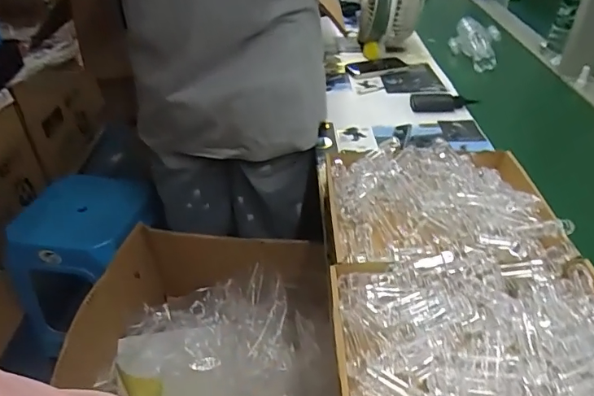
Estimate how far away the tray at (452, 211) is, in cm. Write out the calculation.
Edges: (335, 228), (563, 225)
Real span ≈ 32.4 cm
Apparent span = √((563 - 335)² + (228 - 225)²) = 228 px
Focal length ≈ 470 px
Distance = focal length · real span / apparent span = 470 · 32.4 / 228 = 66.8 cm
